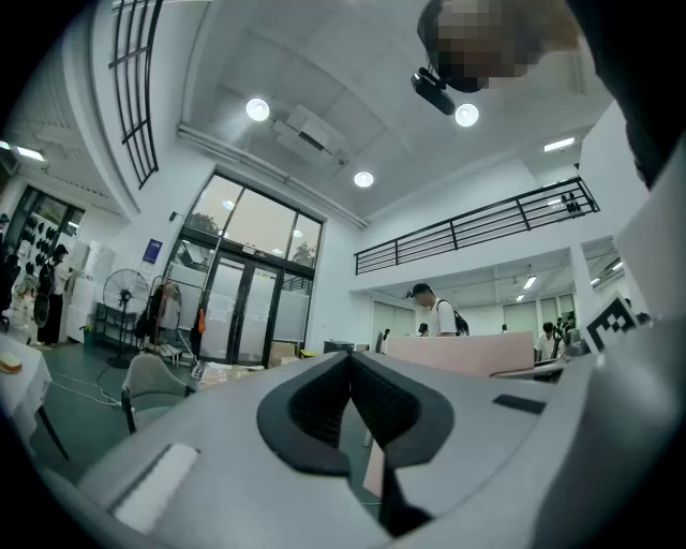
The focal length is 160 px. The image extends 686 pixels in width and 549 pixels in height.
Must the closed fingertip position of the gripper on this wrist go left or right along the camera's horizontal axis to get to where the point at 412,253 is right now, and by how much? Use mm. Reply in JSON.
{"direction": "right", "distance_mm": 1545}

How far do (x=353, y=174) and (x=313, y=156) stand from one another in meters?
1.412

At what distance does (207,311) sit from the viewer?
2580 millimetres

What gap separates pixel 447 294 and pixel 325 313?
11.946 feet

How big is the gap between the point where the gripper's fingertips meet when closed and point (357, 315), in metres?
4.714

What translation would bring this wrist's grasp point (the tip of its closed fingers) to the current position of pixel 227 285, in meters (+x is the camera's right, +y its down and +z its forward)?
(-2.411, 0.217, 2.814)

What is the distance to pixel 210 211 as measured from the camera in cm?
286.3

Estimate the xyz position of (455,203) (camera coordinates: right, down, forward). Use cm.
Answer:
(244.1, -153.4, 299.8)

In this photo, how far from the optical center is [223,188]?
3100mm

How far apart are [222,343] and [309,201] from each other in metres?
4.021

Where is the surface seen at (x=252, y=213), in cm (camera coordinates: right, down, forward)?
(-223.7, -143.9, 352.1)

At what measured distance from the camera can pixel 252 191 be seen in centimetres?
357.8

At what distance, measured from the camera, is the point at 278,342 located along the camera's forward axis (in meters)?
3.202

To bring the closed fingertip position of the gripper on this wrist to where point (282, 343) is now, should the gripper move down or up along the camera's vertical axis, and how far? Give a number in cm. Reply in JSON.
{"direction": "down", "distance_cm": 149.0}

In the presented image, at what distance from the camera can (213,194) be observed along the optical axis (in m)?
2.935

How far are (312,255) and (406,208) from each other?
288.3 cm

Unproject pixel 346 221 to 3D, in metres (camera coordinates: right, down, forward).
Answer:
(0.086, -1.653, 5.061)

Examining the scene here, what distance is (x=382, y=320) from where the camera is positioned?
209.85 inches

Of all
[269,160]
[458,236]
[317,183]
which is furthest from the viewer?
[317,183]

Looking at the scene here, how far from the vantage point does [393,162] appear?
3735 millimetres

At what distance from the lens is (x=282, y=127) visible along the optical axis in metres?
2.563

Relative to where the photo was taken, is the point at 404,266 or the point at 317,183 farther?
the point at 317,183

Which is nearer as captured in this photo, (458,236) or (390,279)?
(458,236)

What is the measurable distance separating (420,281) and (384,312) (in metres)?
2.540

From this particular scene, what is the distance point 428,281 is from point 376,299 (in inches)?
89.80

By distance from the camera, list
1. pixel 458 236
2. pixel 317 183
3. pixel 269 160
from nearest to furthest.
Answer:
pixel 458 236 → pixel 269 160 → pixel 317 183

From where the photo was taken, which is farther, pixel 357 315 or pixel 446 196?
pixel 357 315
